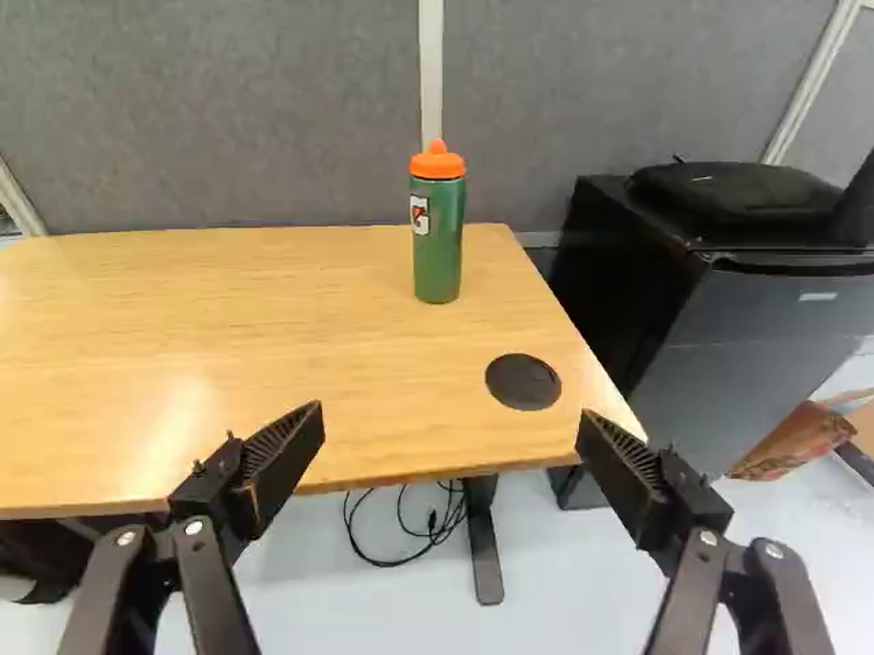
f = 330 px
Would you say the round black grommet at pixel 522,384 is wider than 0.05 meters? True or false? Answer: True
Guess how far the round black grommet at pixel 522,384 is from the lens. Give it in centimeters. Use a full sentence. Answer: The camera sees the round black grommet at pixel 522,384 at a depth of 41.2 centimeters.
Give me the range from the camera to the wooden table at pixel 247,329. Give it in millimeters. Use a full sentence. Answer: The range from the camera to the wooden table at pixel 247,329 is 469 millimeters.
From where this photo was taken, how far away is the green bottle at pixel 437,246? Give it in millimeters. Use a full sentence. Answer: The green bottle at pixel 437,246 sits 465 millimeters from the camera.
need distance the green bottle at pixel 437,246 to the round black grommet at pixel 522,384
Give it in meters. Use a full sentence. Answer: A string stretched from the green bottle at pixel 437,246 to the round black grommet at pixel 522,384 would measure 0.226 meters.
